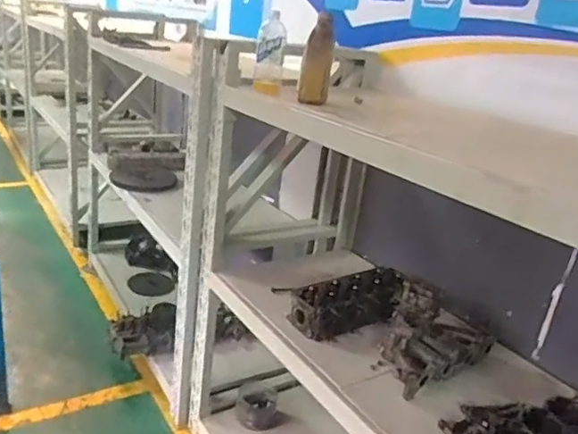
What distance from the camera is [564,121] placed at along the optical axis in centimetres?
132.6

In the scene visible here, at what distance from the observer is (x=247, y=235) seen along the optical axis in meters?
1.944

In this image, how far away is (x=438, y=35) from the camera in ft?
5.270

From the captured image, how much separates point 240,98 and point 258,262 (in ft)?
2.151

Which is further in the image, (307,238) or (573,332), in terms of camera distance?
(307,238)

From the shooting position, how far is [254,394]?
2.139 m

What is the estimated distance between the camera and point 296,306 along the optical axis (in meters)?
1.539

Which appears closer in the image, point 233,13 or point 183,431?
point 183,431

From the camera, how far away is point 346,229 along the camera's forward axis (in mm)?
1883

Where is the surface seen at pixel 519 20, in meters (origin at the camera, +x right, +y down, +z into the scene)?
(0.595, -0.508, 1.436)

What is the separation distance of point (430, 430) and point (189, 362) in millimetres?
1053

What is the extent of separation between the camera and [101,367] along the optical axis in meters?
2.584

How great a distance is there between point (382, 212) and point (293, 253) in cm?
42.8

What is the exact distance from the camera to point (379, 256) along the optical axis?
191.1 cm

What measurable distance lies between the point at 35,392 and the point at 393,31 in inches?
76.52

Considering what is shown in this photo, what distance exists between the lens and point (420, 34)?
1683 millimetres

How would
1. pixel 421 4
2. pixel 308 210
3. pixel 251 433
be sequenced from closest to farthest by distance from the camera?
pixel 421 4 → pixel 251 433 → pixel 308 210

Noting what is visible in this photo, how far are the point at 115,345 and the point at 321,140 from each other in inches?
61.89

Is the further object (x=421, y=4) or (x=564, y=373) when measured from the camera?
(x=421, y=4)

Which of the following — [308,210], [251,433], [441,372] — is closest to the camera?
[441,372]

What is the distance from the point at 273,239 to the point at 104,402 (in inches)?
40.34

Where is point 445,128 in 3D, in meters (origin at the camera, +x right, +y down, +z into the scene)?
(0.397, -0.227, 1.403)

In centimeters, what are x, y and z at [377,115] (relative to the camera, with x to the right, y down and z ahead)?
(22.9, -26.4, 141.6)
